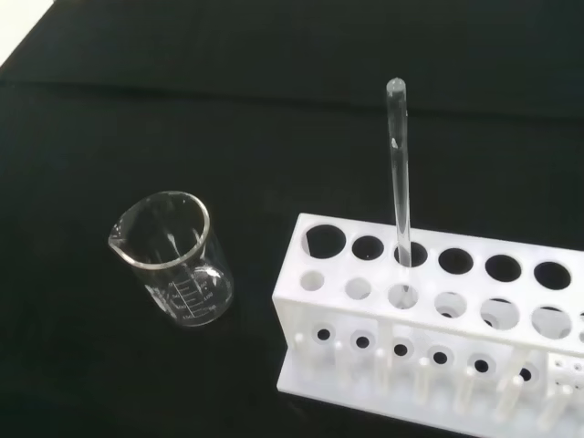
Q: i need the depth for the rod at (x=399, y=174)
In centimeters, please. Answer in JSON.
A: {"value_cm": 28}
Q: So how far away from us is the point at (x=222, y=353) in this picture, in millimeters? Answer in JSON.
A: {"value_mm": 437}
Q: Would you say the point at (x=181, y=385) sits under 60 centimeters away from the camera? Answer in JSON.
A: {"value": true}
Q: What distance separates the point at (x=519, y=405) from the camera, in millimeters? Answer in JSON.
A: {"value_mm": 377}
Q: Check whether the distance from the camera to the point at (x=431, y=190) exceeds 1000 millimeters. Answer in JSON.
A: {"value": false}
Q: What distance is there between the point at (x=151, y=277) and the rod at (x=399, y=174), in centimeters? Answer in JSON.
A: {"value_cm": 20}
